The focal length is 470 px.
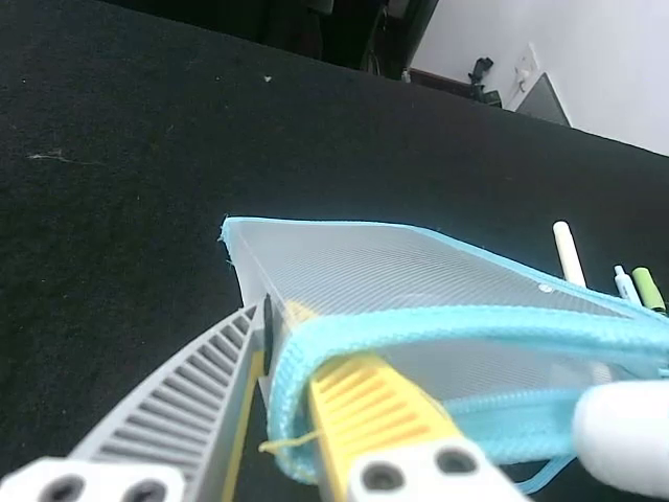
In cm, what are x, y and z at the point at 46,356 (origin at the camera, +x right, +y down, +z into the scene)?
(-14.0, 5.6, 24.1)

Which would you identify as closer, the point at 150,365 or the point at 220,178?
the point at 150,365

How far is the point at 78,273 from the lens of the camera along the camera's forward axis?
0.903 ft

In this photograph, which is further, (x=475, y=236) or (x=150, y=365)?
(x=475, y=236)

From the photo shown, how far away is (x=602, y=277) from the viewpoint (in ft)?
1.24

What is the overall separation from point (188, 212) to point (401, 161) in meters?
0.19

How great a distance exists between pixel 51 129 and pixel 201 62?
0.15 m

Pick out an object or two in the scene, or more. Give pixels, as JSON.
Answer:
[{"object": "white cap", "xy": [627, 433]}, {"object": "pouch", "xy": [418, 283]}]

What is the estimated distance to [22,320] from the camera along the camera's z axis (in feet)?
0.82

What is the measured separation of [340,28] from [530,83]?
700 millimetres

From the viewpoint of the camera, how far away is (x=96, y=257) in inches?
11.21

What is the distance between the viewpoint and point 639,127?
85.5 centimetres

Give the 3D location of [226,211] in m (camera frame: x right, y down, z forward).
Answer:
(-0.068, -0.023, 0.331)

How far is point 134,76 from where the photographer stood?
402 millimetres

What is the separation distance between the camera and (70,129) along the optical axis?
0.35 meters

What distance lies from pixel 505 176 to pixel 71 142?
0.36 m

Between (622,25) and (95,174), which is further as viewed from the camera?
(622,25)

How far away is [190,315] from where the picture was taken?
274 mm
